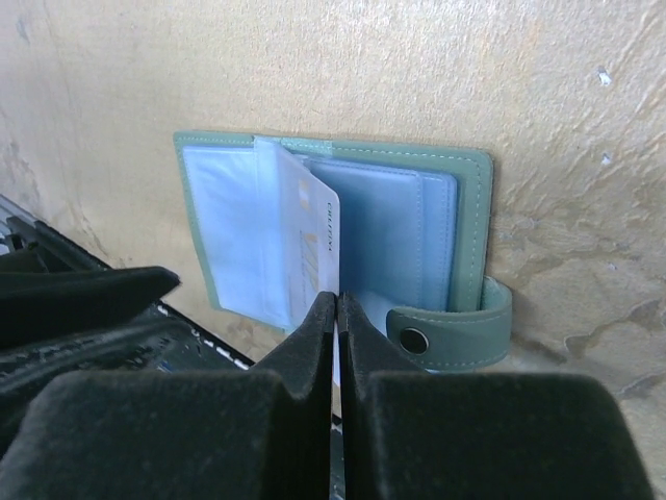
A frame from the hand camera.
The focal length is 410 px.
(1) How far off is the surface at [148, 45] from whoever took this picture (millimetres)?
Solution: ~201 millimeters
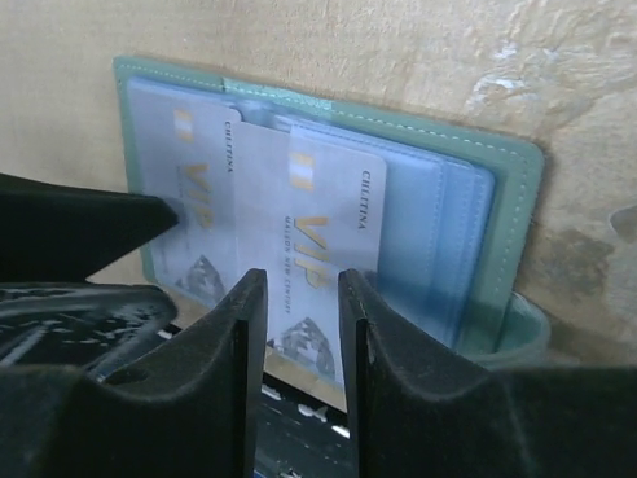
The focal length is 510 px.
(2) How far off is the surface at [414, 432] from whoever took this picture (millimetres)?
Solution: ~49 millimeters
